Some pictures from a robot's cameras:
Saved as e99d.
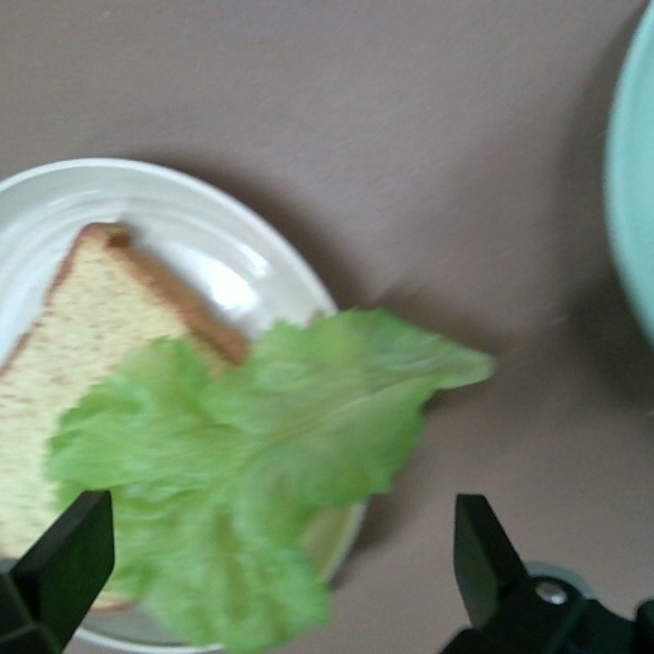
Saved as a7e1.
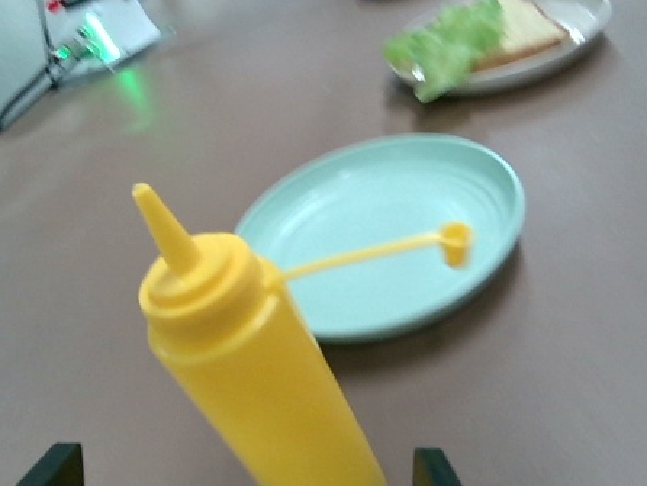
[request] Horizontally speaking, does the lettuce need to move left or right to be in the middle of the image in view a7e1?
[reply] left
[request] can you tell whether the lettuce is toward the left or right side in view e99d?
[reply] left
